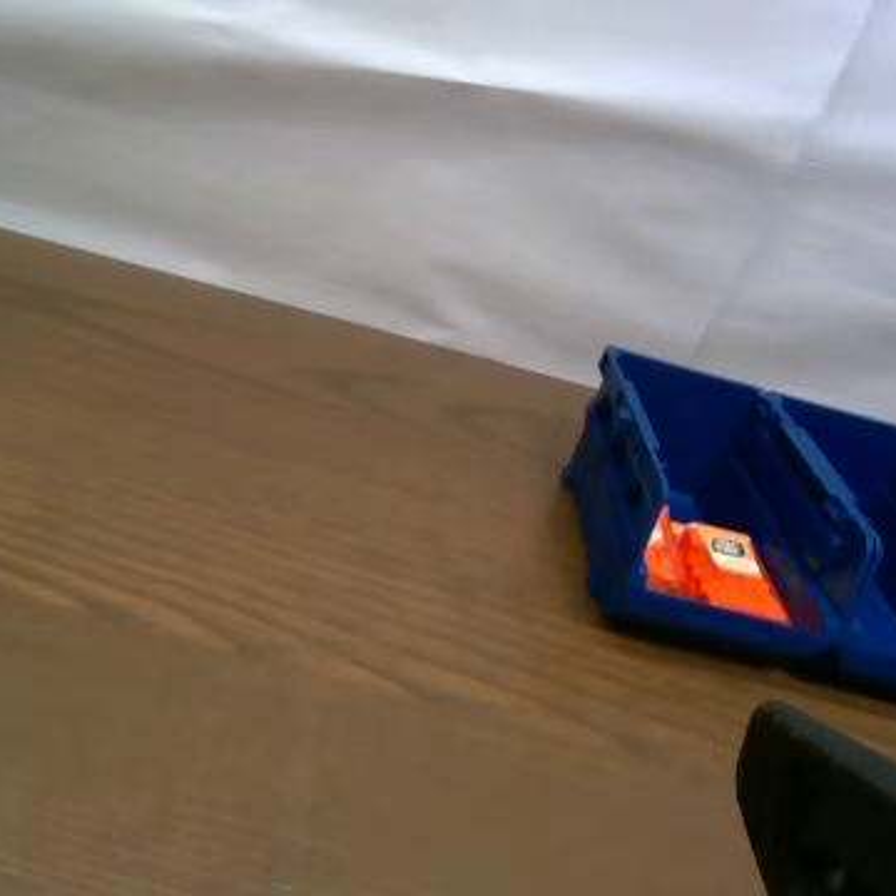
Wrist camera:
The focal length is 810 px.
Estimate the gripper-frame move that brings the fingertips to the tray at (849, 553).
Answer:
Right 213mm, down 125mm and forward 240mm.
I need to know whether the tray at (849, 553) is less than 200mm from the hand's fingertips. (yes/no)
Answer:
No.
